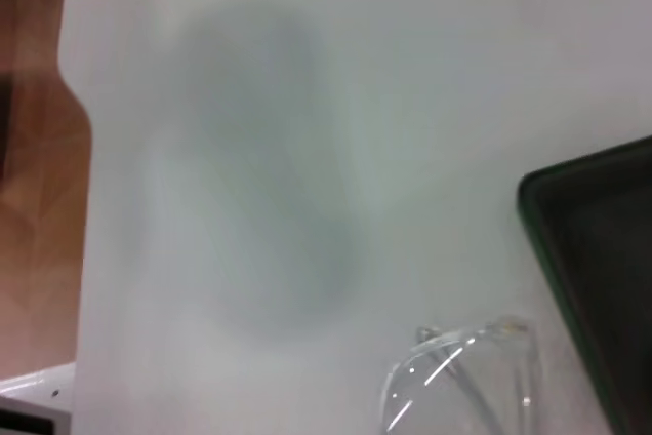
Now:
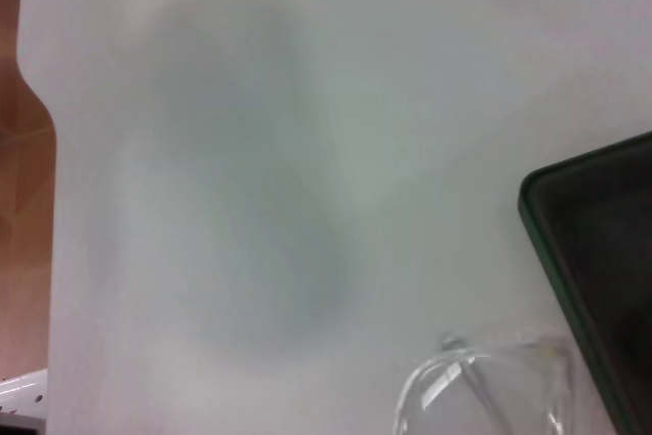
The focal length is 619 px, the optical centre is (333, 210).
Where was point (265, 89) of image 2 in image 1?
[285, 94]
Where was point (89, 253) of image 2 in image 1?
[119, 239]
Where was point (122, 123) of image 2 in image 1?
[153, 121]
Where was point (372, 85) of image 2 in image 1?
[385, 92]
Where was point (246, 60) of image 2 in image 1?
[269, 66]
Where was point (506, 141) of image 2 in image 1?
[507, 145]
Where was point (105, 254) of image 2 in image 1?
[133, 240]
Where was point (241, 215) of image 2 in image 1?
[259, 208]
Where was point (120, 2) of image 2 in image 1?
[155, 11]
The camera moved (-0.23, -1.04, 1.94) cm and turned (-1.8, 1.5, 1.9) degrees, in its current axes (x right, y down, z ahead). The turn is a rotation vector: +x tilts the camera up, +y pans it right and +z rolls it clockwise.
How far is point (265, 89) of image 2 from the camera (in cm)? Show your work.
Same point in image 1: (285, 94)
Lens distortion: small
Corrected for the turn = (285, 94) rotated by (1.8, -1.5, -1.9) degrees = (264, 75)
Shift in y = 75 - 89 = -14 px
Pixels from centre = 75 - 210 = -135 px
Depth = (focal length * move down - pixels from centre * move ahead) / shift = (619 * (-1.04) - (-135) * 1.94) / (-14) = (-643.76 - (-261.9)) / (-14) = -381.86 / (-14) = 27.3 cm
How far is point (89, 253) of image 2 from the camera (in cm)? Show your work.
Same point in image 1: (119, 239)
Lens distortion: small
Corrected for the turn = (119, 239) rotated by (1.8, -1.5, -1.9) degrees = (102, 227)
Shift in y = 227 - 253 = -26 px
Pixels from centre = 227 - 210 = 17 px
Depth = (focal length * move down - pixels from centre * move ahead) / shift = (619 * (-1.04) - 17 * 1.94) / (-26) = (-643.76 - 32.98) / (-26) = -676.74 / (-26) = 26.0 cm
